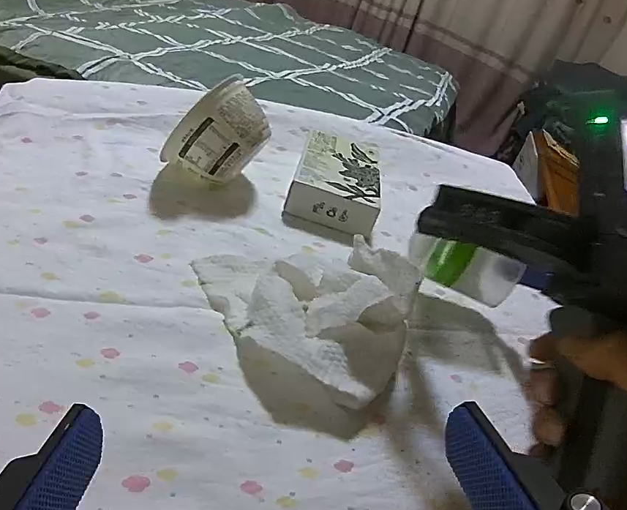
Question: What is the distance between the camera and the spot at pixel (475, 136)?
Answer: 289.3 centimeters

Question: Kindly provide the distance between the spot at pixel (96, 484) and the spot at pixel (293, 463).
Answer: 9.0 centimeters

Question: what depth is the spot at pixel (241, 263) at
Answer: 28.9 centimeters

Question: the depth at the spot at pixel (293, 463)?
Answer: 19.3 centimeters

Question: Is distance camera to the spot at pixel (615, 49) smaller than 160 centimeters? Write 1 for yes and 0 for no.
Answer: 0

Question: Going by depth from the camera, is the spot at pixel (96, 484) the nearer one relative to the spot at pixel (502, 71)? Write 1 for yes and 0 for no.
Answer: 1

